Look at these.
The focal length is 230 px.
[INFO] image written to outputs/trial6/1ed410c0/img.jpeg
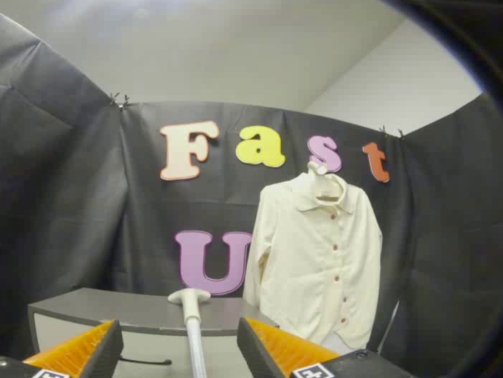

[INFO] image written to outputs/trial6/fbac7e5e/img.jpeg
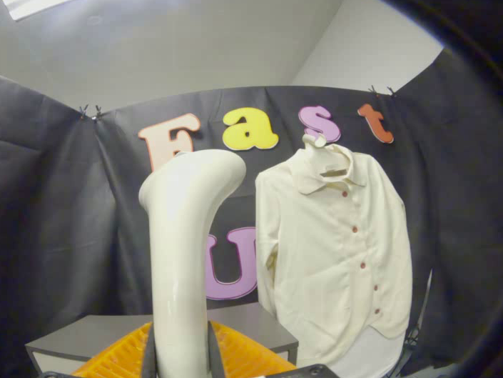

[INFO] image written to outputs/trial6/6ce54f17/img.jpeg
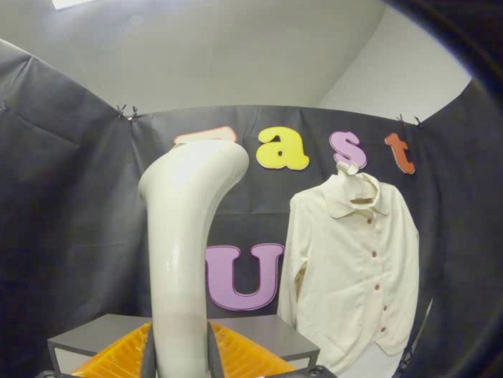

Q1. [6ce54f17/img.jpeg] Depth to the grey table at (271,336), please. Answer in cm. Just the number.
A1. 39.2

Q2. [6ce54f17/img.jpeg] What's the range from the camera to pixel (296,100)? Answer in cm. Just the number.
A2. 261.5

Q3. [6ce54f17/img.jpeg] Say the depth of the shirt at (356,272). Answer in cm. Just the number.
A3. 51.2

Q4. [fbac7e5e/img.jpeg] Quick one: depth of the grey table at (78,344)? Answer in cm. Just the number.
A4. 25.4

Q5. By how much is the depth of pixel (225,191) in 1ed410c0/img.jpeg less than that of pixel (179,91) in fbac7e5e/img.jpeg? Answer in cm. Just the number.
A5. 125.9

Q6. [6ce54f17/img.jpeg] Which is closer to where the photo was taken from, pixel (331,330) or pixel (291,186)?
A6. pixel (331,330)

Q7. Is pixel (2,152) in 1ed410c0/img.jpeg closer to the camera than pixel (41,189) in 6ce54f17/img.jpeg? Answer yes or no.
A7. Yes.

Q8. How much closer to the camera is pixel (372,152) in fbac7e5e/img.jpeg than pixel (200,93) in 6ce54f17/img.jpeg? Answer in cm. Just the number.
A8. 118.9

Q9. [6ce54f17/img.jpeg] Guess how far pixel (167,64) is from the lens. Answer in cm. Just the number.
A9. 178.5

